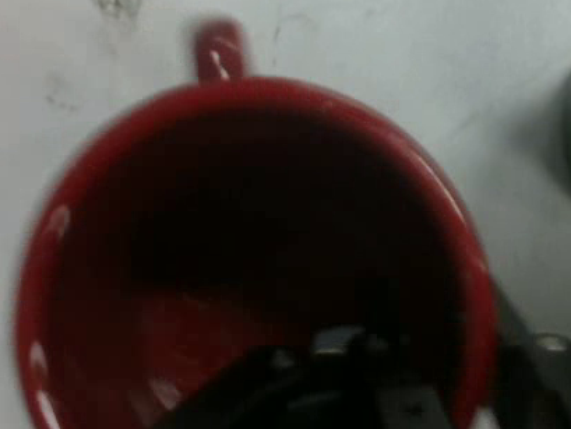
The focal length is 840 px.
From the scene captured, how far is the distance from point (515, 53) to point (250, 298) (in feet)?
0.38

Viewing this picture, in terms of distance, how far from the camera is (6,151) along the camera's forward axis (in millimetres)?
271

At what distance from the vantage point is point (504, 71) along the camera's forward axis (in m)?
0.26

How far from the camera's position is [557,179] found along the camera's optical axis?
0.846 ft

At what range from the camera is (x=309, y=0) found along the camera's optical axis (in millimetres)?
269

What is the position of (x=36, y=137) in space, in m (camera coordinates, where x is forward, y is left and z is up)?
(0.271, 0.080, 0.025)

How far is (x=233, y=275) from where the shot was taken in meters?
0.22

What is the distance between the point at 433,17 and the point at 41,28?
0.13 metres

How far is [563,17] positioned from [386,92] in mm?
60

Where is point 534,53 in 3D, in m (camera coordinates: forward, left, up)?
(0.262, -0.078, 0.050)

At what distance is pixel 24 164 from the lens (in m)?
0.27

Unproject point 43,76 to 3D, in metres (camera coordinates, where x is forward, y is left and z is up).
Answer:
(0.273, 0.078, 0.045)

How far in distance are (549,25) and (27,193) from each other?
0.567 feet

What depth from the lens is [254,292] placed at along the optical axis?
22.5 cm

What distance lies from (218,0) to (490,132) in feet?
0.32

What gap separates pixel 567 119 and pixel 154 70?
0.13 metres

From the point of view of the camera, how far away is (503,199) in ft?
0.85

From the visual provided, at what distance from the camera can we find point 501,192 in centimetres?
25.9
